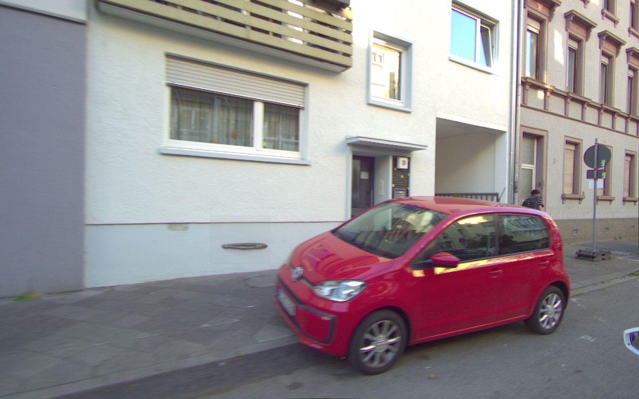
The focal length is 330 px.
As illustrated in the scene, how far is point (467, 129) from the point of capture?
30.7ft

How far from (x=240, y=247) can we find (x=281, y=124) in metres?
2.44

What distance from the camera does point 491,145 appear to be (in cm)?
981

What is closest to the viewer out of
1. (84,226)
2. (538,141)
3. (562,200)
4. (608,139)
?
(84,226)

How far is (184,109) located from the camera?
220 inches

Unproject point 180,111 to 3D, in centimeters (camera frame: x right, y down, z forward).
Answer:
(-241, -147, 556)

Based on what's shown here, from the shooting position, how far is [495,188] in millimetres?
9617

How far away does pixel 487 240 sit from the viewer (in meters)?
3.52

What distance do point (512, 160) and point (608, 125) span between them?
6717 mm

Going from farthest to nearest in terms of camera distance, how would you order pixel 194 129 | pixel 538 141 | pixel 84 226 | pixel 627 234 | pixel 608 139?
pixel 627 234, pixel 608 139, pixel 538 141, pixel 194 129, pixel 84 226

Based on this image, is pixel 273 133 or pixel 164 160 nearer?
pixel 164 160

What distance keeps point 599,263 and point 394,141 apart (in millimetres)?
5713

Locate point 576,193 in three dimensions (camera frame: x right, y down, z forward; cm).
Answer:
(906, -30, 1165)

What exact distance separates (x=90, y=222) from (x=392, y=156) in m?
5.64

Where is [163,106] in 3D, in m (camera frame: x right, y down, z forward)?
(-2.49, -1.44, 5.15)

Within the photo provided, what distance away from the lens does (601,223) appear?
1253 centimetres

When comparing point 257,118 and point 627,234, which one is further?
point 627,234

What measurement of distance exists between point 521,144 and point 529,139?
503mm

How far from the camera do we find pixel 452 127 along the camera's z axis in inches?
363

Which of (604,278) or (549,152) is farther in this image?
(549,152)

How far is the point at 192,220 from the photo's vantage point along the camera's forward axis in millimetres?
5238

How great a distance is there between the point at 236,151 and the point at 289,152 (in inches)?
47.5

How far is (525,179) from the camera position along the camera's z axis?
10.6 meters
